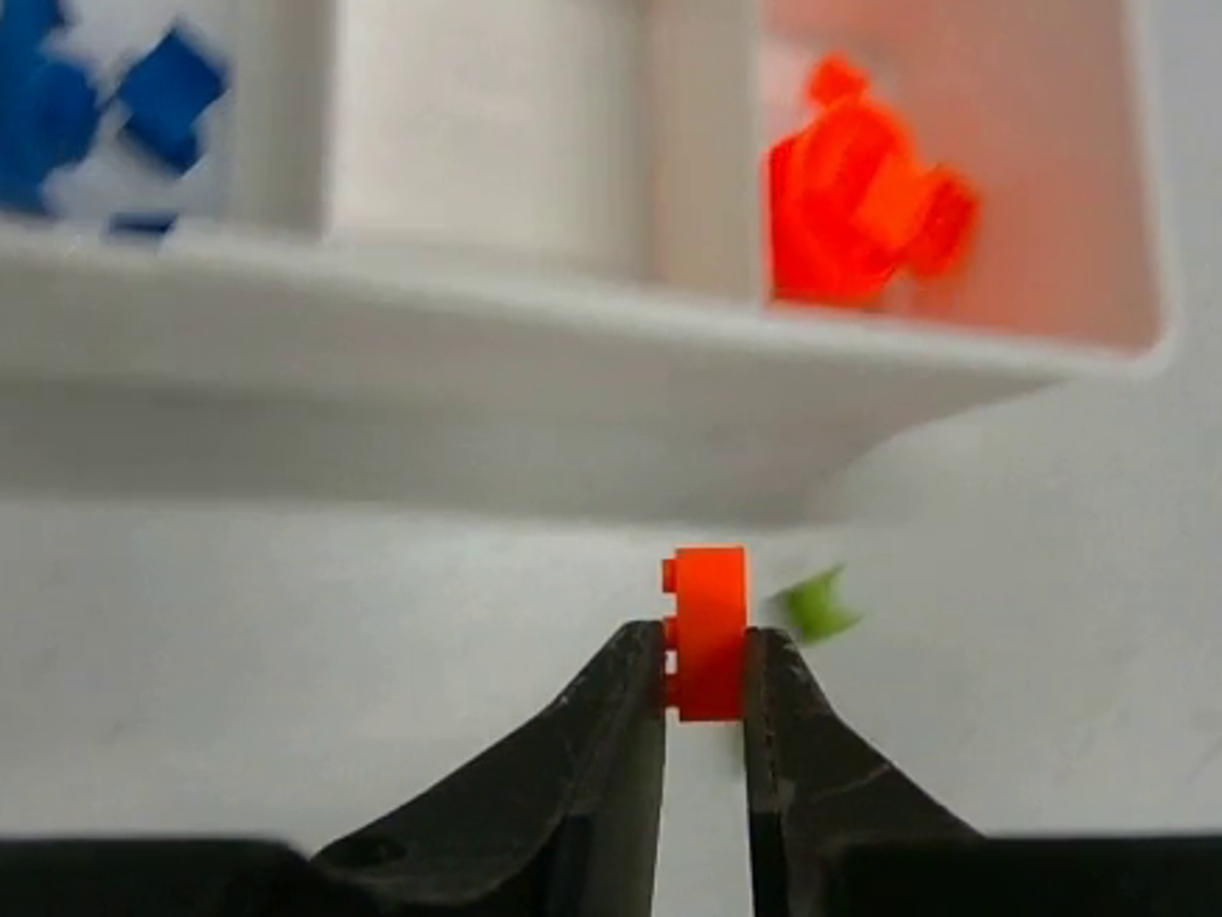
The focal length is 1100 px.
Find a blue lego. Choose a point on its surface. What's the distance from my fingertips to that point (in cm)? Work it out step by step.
Where the fingertips would meet: at (721, 649), depth ≈ 14.9 cm
Blue lego: at (177, 79), depth ≈ 24.6 cm
Forward = object depth - fingertip depth = 24.6 - 14.9 = 9.7 cm
Right of the fingertips ≈ -12.7 cm
Down from the fingertips ≈ -11.9 cm
Straight-line distance = √(forward² + right² + down²) = √(9.7² + (-12.7)² + (-11.9)²) = 19.9 cm
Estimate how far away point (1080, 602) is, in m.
0.339
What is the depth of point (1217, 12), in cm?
41.0
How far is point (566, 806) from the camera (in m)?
0.085
